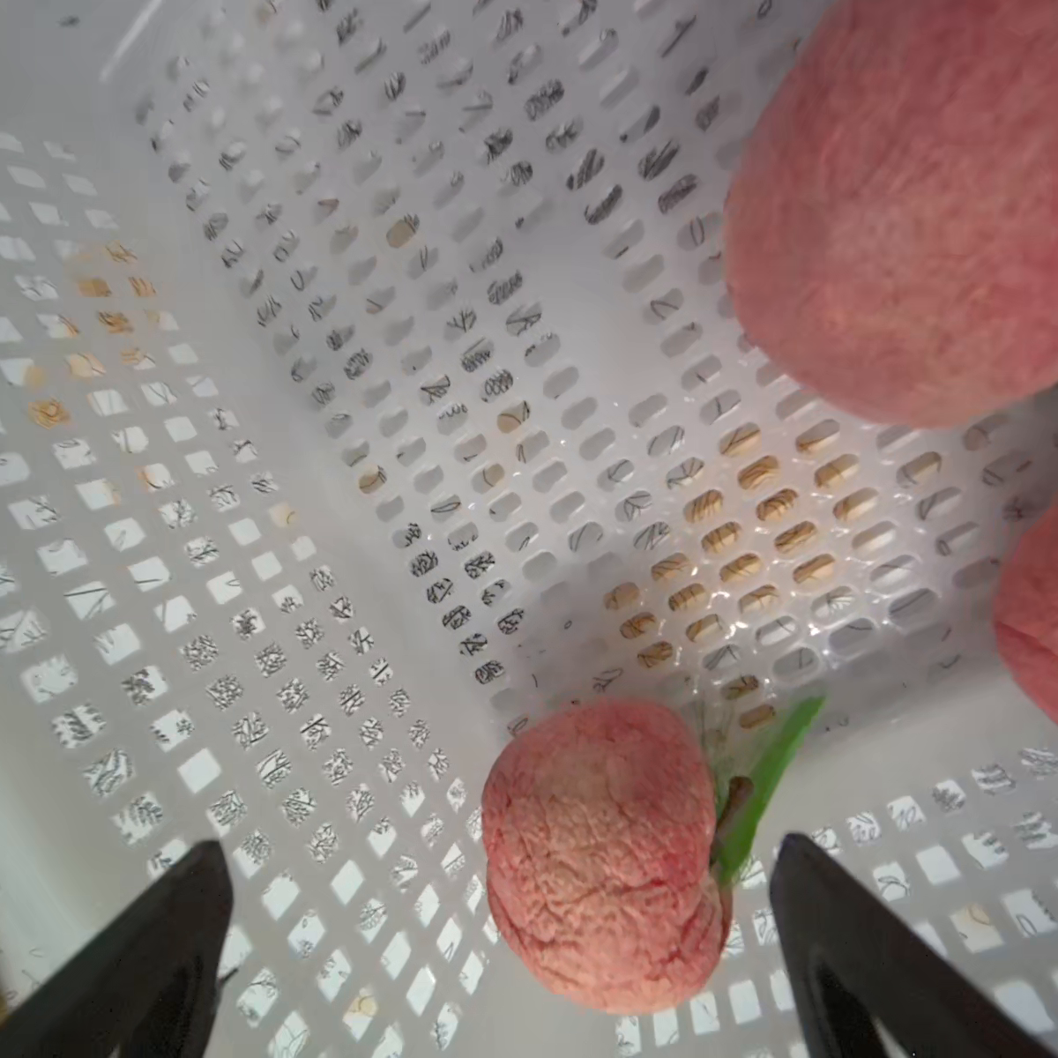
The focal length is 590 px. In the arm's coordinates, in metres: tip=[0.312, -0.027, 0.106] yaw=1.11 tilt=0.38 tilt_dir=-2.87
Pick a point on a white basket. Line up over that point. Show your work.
White basket: at (219, 226)
Where the gripper would land: (574, 653)
Error right in the image: about -0.114 m
Error up in the image: about 0.121 m
Image right, in the arm's axes = (cos(yaw), sin(yaw)) = (cos(1.11), sin(1.11)) = (0.445, 0.896)
Image up, in the arm's axes = (-sin(yaw), cos(yaw)) = (-0.896, 0.445)
Move = error right * image right + error up * image up = -0.114 * (0.445, 0.896) + 0.121 * (-0.896, 0.445) = (-0.159, -0.048) m
New position = tip + move = (0.312, -0.027) + (-0.159, -0.048) = (0.153, -0.075) m
Distance to move = sqrt((-0.159)^2 + (-0.048)^2) = 0.166 m
Lined up before the move (within 0.02 m)? 0.166 >= 0.02, so no
